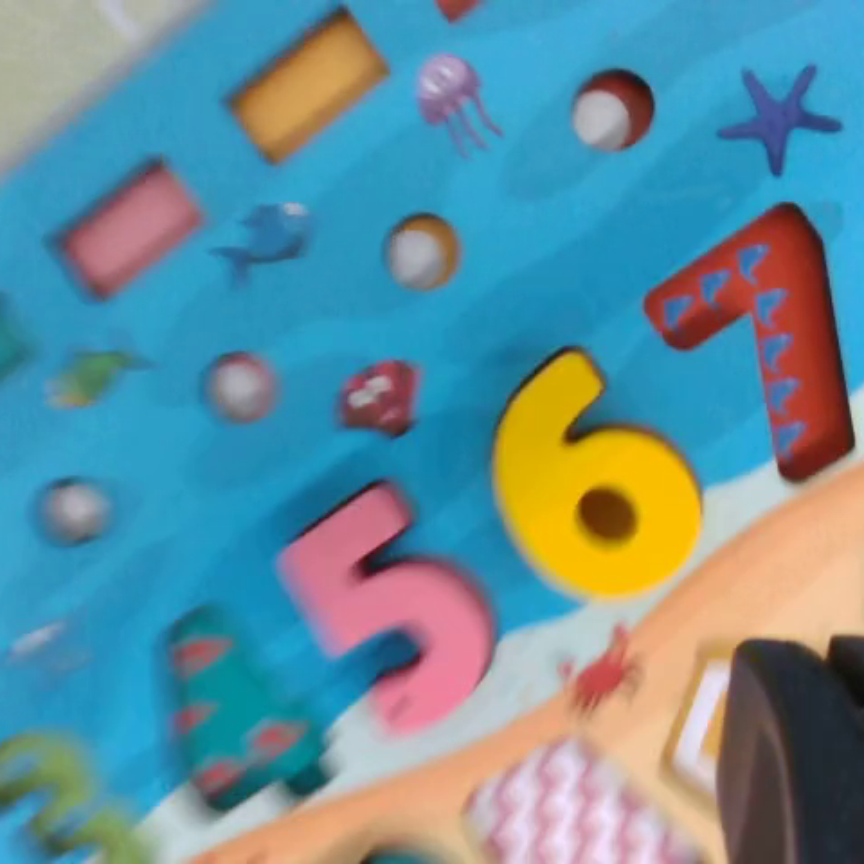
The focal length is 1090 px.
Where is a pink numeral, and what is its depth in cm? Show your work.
Pixel: (420, 594)
Opposite edges: (320, 522), (464, 697)
Span in the image = √((464 - 320)² + (697 - 522)²) = 227 px
Real span ≈ 4.0 cm
Depth = focal length × real span / span in the image = 1090 × 4.0 / 227 = 19.2 cm
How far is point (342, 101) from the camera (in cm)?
19.0
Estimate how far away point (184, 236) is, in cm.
19.7
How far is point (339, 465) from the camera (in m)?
0.195
